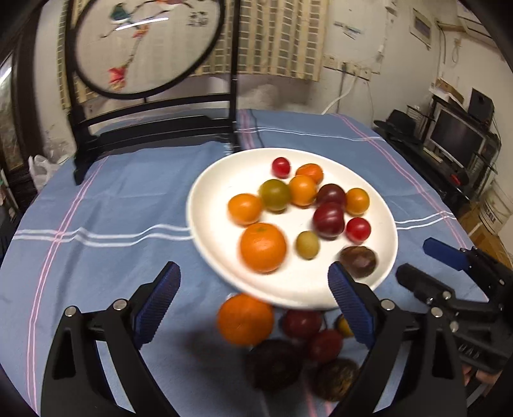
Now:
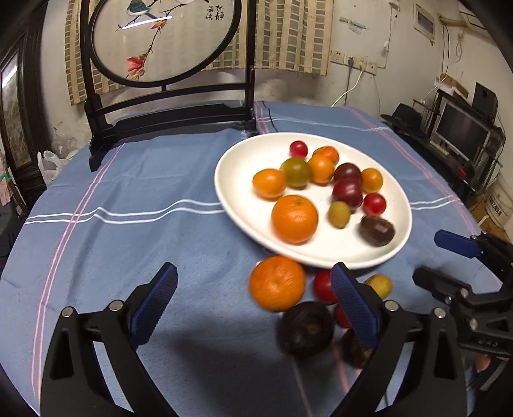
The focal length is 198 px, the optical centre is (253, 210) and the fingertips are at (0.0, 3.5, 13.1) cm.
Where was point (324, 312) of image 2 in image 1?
[291, 351]
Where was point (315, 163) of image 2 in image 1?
[296, 184]
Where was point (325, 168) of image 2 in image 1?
[307, 189]
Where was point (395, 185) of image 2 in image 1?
[383, 205]
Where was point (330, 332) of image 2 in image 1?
[297, 369]
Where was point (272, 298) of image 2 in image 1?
[237, 336]
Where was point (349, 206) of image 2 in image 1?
[326, 234]
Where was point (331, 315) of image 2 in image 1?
[299, 352]
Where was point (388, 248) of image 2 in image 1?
[369, 280]
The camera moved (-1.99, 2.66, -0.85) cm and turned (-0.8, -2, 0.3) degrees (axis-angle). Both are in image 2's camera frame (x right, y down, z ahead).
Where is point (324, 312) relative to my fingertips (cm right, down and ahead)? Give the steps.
Match in image 1: (291, 351)
Lens distortion: too large to triangulate
Estimated depth ≈ 12.7 cm
Right of the camera ≈ 5.3 cm
Down from the camera ≈ 7.6 cm
Offset = (right, down, depth) - fingertips = (5.3, 7.6, 12.7) - (0.0, 3.5, 13.1) = (5.3, 4.1, -0.4) cm
Between the fingers? no
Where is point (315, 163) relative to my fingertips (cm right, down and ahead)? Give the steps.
Match in image 1: (296, 184)
Lens distortion: too large to triangulate
Estimated depth ≈ 24.4 cm
Right of the camera ≈ 8.0 cm
Down from the camera ≈ -6.2 cm
Offset = (right, down, depth) - fingertips = (8.0, -6.2, 24.4) - (0.0, 3.5, 13.1) = (8.0, -9.7, 11.3) cm
Between the fingers? no
